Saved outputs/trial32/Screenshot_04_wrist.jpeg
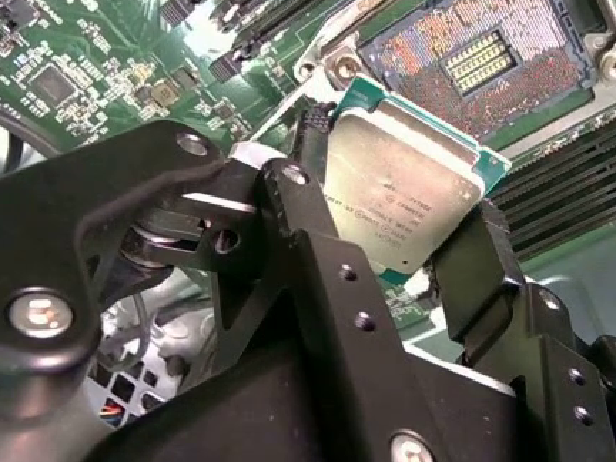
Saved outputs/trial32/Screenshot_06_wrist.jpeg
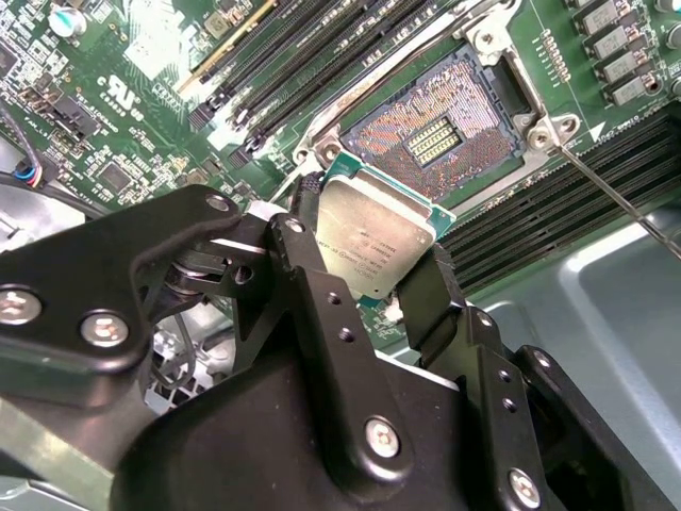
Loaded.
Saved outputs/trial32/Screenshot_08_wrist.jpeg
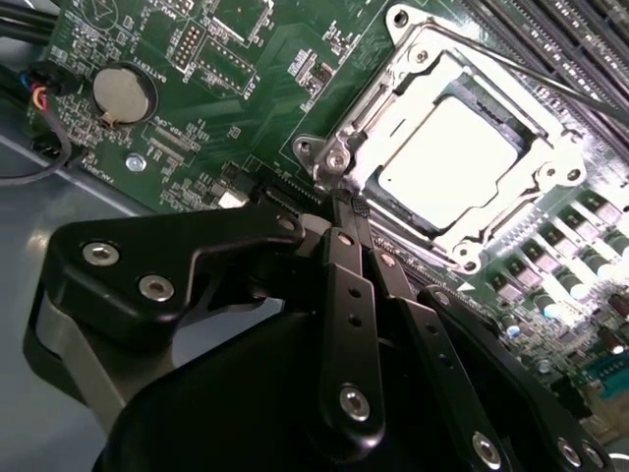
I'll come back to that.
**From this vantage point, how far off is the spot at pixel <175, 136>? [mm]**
154 mm

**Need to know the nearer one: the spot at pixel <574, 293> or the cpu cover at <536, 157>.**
the cpu cover at <536, 157>

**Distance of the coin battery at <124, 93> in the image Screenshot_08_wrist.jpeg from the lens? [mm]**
140 mm

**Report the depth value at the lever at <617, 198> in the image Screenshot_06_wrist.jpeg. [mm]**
142 mm

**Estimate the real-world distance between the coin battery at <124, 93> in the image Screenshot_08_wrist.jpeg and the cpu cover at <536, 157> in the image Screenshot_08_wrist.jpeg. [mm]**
154 mm

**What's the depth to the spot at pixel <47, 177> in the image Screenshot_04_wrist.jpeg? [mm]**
87 mm

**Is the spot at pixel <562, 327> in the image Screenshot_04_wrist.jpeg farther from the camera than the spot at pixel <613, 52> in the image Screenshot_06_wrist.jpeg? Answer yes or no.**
no

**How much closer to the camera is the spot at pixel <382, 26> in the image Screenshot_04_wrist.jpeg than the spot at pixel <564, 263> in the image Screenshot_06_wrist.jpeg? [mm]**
37 mm

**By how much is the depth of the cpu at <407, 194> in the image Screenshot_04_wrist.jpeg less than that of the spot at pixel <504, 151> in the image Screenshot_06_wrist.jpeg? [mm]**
30 mm

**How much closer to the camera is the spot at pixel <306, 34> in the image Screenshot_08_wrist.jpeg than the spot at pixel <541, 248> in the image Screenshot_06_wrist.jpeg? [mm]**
69 mm

